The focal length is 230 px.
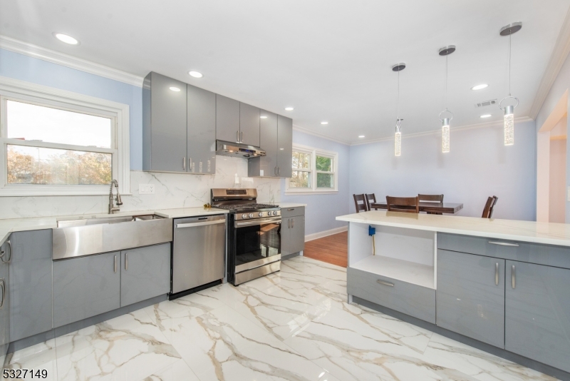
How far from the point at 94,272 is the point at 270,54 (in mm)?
2499

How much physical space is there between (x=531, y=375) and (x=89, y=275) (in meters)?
3.27

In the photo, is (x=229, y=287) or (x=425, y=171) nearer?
(x=229, y=287)

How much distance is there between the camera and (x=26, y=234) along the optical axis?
165 cm

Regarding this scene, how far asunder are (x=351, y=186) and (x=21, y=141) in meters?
6.15

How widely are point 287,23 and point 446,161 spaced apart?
481 centimetres

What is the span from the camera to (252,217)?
2920 mm

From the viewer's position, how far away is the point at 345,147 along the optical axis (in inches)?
249

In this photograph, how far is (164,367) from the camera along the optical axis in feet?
4.93

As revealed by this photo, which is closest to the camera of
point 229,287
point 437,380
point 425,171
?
point 437,380

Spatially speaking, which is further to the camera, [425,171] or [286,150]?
[425,171]

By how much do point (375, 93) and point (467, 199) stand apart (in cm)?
340

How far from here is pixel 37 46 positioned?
6.79 feet

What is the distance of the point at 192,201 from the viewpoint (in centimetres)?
315

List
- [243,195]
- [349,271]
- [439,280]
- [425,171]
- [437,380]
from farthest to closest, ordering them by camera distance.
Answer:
[425,171] > [243,195] > [349,271] > [439,280] > [437,380]

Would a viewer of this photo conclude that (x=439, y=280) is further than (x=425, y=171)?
No

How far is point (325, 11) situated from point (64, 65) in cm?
253

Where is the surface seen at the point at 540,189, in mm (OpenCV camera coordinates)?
(4306, -18, 3846)

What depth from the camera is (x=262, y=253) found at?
120 inches

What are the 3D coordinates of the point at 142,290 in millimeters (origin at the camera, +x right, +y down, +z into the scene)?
(-1358, 950, 2180)

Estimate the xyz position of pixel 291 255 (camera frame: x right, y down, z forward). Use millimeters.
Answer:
(102, 1103, 3859)

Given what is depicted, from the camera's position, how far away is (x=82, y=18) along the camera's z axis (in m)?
1.73

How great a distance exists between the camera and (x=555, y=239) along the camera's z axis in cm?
132
